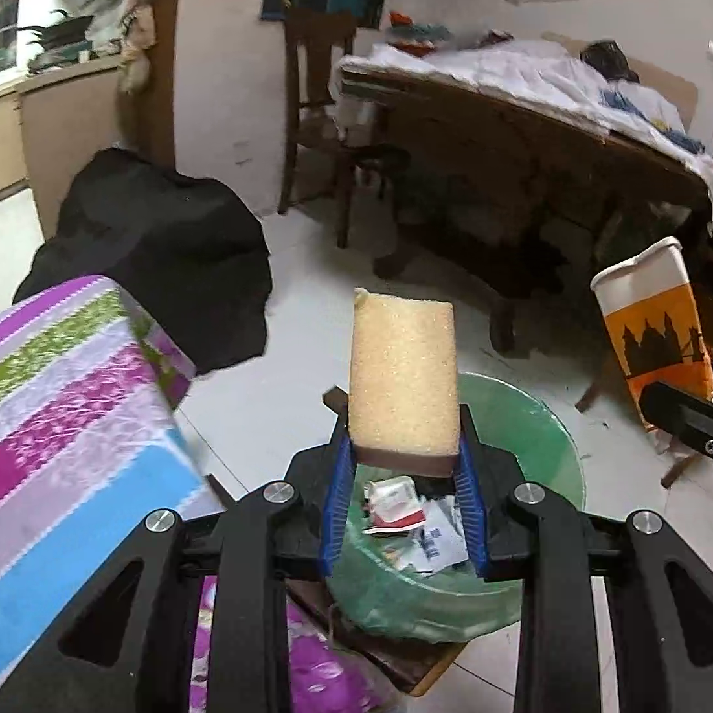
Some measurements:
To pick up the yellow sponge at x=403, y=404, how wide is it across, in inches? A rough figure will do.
Best guess: 1 inch.

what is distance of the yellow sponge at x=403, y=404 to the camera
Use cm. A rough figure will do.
10 centimeters or so.

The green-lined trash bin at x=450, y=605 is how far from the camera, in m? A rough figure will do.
Roughly 0.24 meters from the viewpoint.

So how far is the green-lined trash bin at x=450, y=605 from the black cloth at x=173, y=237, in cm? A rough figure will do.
I'd say 110 centimeters.

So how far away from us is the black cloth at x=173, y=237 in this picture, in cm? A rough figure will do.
Maybe 97 centimeters.

